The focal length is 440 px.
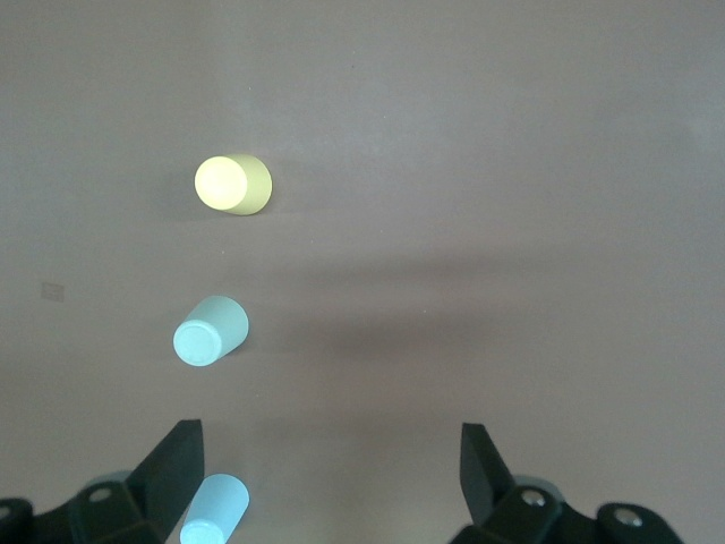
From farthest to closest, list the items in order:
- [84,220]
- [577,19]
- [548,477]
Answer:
1. [548,477]
2. [84,220]
3. [577,19]

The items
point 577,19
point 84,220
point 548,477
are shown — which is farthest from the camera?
point 548,477

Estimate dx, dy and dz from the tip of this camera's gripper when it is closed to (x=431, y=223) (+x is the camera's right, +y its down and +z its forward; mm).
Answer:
(93, -123, 389)

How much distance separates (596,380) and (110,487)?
60.5 cm

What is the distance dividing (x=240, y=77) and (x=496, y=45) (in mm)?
308

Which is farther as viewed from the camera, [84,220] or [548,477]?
[548,477]

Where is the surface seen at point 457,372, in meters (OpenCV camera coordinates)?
(0.122, 0.131, 0.585)

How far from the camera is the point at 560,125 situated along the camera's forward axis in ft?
1.73

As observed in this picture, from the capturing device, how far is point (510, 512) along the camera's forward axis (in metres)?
0.10

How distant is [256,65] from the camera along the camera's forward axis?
0.52 m

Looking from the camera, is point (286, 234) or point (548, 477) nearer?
point (286, 234)

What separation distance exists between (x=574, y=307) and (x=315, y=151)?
387mm

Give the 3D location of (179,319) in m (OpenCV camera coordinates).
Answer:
(-0.247, 0.060, 0.581)

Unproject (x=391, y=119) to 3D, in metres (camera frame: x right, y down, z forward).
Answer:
(0.032, -0.187, 0.532)

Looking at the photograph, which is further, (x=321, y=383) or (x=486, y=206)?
(x=321, y=383)

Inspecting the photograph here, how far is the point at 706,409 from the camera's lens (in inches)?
23.05

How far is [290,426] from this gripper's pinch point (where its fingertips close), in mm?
475

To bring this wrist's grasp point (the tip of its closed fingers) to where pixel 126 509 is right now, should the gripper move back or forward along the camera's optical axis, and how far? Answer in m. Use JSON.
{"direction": "back", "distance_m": 0.060}

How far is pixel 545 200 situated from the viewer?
0.54m

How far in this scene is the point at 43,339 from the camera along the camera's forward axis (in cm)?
58.8

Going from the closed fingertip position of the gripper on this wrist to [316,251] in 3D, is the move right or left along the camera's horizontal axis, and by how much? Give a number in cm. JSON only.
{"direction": "left", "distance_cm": 5.1}

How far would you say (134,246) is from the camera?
1.853ft

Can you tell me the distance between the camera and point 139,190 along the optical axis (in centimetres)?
55.2

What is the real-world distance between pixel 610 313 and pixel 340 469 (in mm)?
421

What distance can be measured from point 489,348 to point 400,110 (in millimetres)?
324

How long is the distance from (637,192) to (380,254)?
329mm

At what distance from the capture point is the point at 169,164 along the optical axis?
546mm
